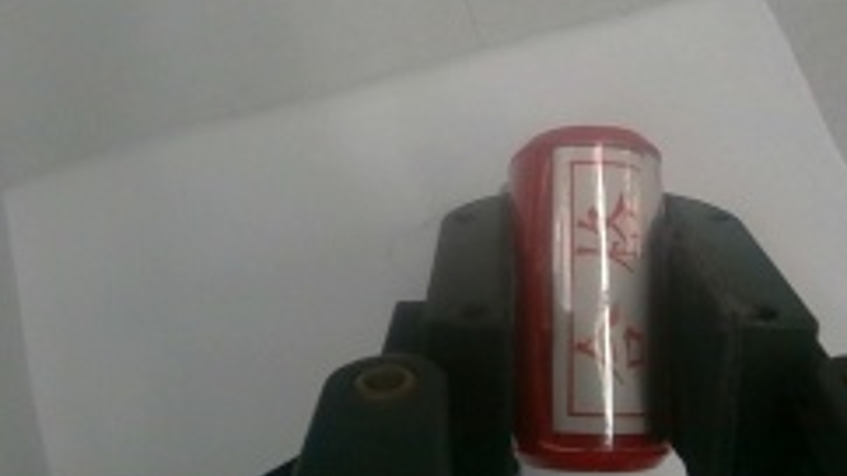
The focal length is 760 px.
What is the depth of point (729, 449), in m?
0.074
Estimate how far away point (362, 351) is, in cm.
13.1
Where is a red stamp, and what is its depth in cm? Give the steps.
Position in the image: (586, 302)
Edge pixels: (585, 127), (590, 470)
Size in the image = sqrt((590 - 585)^2 + (470 - 127)^2) = 343 px
Real size: about 4.0 cm
Distance = focal length * real size / size in the image = 760 * 4.0 / 343 = 8.9 cm
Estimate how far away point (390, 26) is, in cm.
14.6
